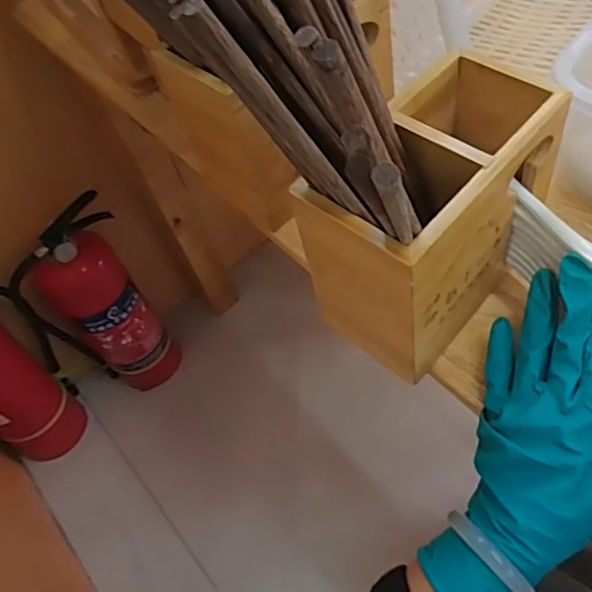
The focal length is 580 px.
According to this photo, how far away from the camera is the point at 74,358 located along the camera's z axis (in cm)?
120.4

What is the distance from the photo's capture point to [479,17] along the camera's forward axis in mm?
618

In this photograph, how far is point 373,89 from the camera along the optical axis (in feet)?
1.037

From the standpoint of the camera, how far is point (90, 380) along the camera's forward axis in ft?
4.084

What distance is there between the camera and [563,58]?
38.2 cm

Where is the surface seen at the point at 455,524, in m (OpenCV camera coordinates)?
(0.102, 0.139, 0.365)

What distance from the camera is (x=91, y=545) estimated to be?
1.134 meters

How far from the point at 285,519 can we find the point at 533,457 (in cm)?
86.0

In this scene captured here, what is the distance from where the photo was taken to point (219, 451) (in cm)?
120.5

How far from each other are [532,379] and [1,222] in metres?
1.017

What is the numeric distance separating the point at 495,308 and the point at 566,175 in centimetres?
14.0

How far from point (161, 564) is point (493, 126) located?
1.009 metres

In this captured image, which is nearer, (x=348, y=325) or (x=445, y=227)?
(x=445, y=227)

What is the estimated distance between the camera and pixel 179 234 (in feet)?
3.627

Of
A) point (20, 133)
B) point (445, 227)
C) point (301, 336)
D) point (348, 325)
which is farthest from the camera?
point (301, 336)

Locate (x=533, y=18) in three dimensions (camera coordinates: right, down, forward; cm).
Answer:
(27.0, -31.4, 59.2)

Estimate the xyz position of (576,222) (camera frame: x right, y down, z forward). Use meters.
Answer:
(0.239, -0.063, 0.456)

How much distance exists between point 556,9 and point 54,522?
3.697 ft

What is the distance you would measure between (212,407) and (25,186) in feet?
1.791

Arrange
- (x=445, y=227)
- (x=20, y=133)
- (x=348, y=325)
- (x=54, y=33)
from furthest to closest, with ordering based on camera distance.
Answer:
(x=20, y=133)
(x=54, y=33)
(x=348, y=325)
(x=445, y=227)

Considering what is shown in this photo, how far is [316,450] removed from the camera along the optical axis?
116.6 cm

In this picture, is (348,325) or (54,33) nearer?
(348,325)
